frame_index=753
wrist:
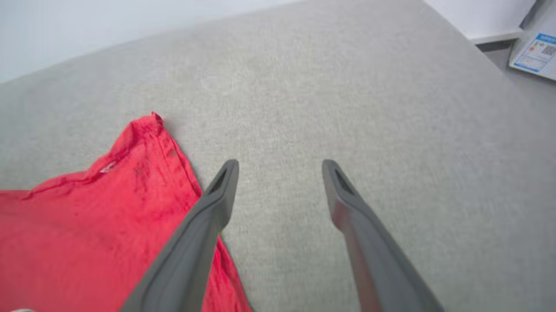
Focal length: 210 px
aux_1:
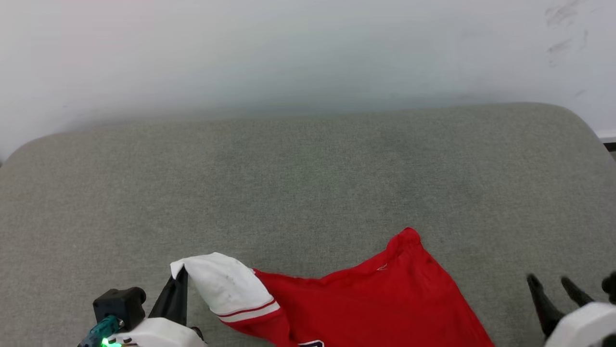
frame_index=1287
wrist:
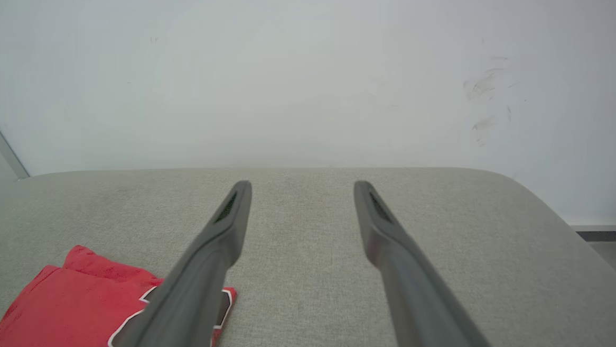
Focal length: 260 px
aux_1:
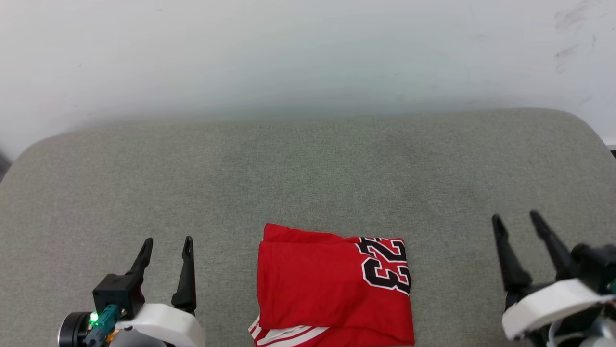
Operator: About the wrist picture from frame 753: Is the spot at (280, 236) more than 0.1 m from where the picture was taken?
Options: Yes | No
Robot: Yes
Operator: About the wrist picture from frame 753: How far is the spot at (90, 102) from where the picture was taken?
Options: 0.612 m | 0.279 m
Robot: 0.279 m
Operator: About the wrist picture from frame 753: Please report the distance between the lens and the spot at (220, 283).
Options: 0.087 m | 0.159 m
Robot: 0.159 m
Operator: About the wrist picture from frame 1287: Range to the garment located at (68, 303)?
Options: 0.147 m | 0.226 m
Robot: 0.226 m
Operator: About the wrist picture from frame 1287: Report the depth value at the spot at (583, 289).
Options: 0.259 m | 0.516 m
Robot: 0.259 m
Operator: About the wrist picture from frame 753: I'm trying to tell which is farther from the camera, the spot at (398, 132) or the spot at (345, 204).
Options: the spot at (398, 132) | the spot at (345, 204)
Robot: the spot at (398, 132)
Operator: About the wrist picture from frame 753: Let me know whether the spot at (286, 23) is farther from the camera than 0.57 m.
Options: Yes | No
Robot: No
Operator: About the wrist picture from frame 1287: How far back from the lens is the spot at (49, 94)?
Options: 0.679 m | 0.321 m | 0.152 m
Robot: 0.679 m
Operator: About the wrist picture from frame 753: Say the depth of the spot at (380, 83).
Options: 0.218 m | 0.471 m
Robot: 0.218 m
